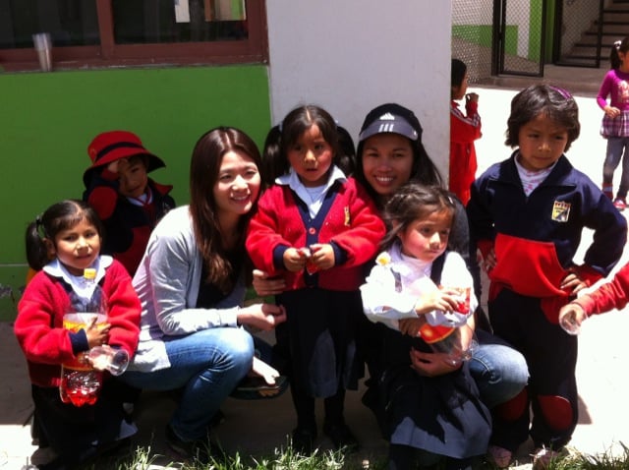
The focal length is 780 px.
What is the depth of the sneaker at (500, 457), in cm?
295.3
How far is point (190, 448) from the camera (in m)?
3.049
